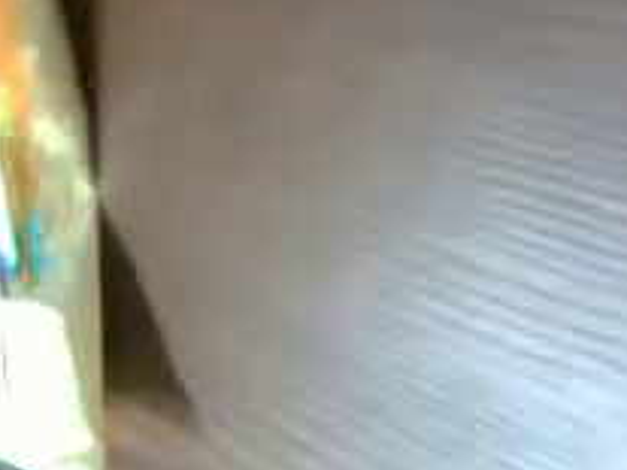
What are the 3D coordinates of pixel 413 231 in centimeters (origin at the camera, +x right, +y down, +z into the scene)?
(2.1, -0.1, 23.4)

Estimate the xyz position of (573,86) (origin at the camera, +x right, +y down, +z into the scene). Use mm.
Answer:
(49, -29, 208)

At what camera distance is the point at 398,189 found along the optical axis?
23.3 centimetres

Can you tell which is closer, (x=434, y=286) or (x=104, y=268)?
(x=434, y=286)

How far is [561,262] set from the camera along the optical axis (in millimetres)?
220

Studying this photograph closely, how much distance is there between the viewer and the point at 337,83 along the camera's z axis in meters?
0.233

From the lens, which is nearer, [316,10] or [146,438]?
[316,10]

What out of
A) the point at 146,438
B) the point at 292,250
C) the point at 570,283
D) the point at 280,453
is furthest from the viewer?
the point at 146,438

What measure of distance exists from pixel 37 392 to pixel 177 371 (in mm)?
41

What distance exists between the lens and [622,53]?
202mm

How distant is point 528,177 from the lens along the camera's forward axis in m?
0.218

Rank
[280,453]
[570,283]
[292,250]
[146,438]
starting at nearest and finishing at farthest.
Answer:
[570,283]
[292,250]
[280,453]
[146,438]

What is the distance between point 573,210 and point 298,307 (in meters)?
0.073

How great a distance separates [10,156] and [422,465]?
13.2 cm

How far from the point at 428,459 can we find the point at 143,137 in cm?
11.0

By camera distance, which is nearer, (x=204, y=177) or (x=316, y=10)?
(x=316, y=10)

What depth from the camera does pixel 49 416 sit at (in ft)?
0.882

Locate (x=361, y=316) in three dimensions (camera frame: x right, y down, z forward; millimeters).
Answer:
(10, 20, 248)

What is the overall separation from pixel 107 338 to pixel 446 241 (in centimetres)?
11.5

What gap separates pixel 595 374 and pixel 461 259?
35mm

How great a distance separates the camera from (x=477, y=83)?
0.217 metres

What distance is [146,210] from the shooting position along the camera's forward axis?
273mm

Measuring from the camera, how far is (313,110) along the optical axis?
0.238 m
